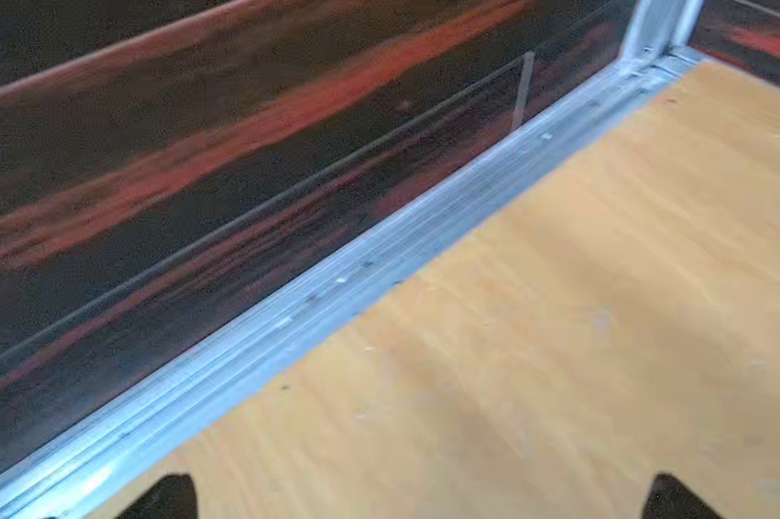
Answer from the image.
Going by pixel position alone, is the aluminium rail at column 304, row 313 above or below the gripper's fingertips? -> above
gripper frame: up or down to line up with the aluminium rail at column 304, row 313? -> down
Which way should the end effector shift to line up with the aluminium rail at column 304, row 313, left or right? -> left
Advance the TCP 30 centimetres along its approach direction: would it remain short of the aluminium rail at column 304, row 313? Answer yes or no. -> no
